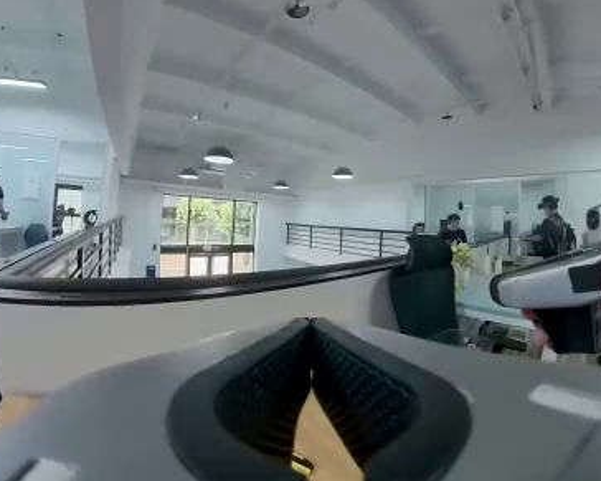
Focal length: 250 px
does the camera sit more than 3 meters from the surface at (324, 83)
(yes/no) yes
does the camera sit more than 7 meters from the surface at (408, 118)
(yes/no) no
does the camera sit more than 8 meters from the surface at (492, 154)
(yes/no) no
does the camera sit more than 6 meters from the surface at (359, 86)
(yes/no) no
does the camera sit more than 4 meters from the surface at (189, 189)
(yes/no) yes
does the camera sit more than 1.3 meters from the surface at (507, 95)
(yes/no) yes
